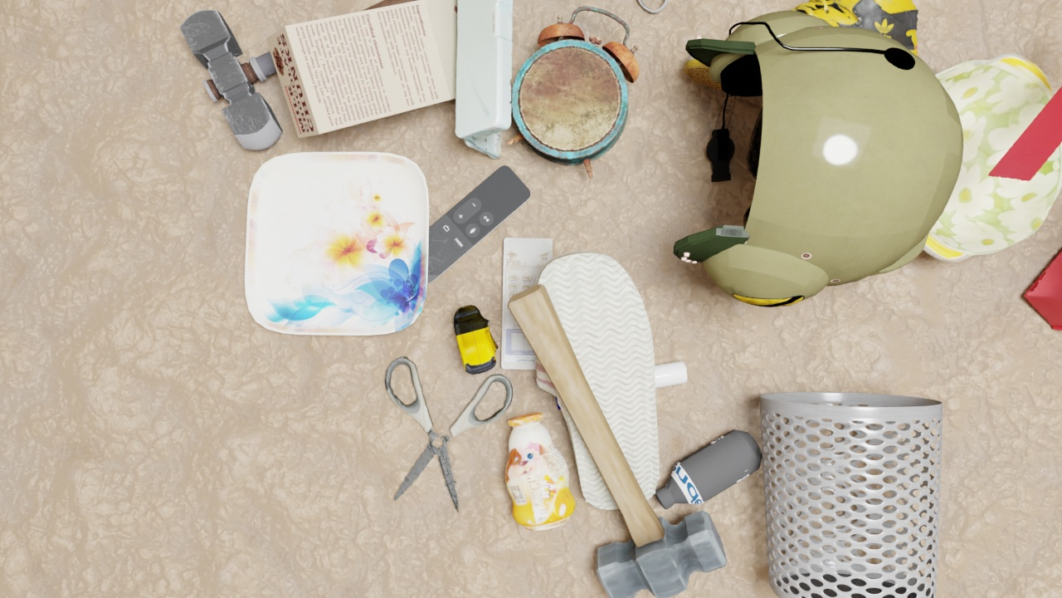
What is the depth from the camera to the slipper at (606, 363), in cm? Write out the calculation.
Edge pixels: (575, 253), (615, 507)
Actual span parallel to the image plane ~ 24.8 cm
Span in the image = sqrt((615 - 575)**2 + (507 - 253)**2) = 257 px
Focal length ~ 760 px
Distance from the camera = focal length * actual span / span in the image = 760 * 24.8 / 257 = 73.3 cm
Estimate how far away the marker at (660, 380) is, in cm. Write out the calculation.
Edge pixels: (539, 381), (687, 375)
Actual span parallel to the image plane ~ 15.1 cm
Span in the image = sqrt((687 - 539)**2 + (381 - 375)**2) = 148 px
Distance from the camera = focal length * actual span / span in the image = 760 * 15.1 / 148 = 77.5 cm
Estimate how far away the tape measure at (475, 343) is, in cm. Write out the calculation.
Edge pixels: (466, 305), (484, 372)
Actual span parallel to the image plane ~ 6.8 cm
Span in the image = sqrt((484 - 466)**2 + (372 - 305)**2) = 69 px
Distance from the camera = focal length * actual span / span in the image = 760 * 6.8 / 69 = 74.9 cm
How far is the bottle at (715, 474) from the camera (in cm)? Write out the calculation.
Edge pixels: (659, 502), (757, 442)
Actual span parallel to the image plane ~ 11.4 cm
Span in the image = sqrt((757 - 659)**2 + (502 - 442)**2) = 115 px
Distance from the camera = focal length * actual span / span in the image = 760 * 11.4 / 115 = 75.3 cm
